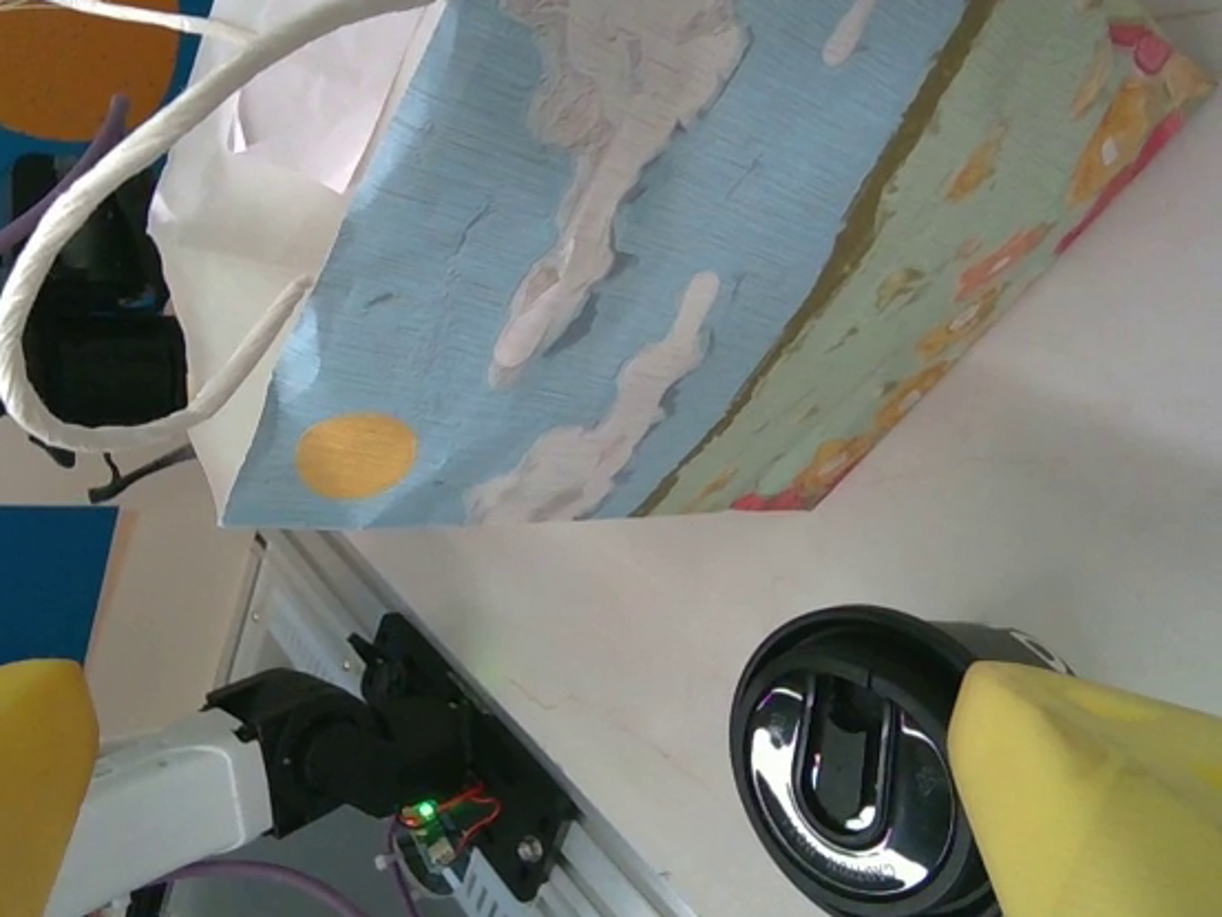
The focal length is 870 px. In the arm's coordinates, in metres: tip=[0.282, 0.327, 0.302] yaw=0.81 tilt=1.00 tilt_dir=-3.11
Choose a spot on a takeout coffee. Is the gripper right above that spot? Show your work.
Takeout coffee: pixel (862, 761)
Going straight down, the gripper lands at: (1165, 596)
Offset right in the image ≈ -0.046 m
Offset up in the image ≈ -0.040 m
Image right, in the arm's axes = (cos(yaw), sin(yaw)) = (cos(0.81), sin(0.81)) = (0.689, 0.724)
Image up, in the arm's axes = (-sin(yaw), cos(yaw)) = (-0.724, 0.689)
Move = offset right · image right + offset up · image up = -0.046 · (0.689, 0.724) + (-0.040) · (-0.724, 0.689) = (-0.003, -0.061) m
New position = tip + move = (0.282, 0.327) + (-0.003, -0.061) = (0.279, 0.266) m
Length of the move = √((-0.003)² + (-0.061)²) = 0.061 m
Lined up (within 0.02 m)? 0.061 ≥ 0.02, so no
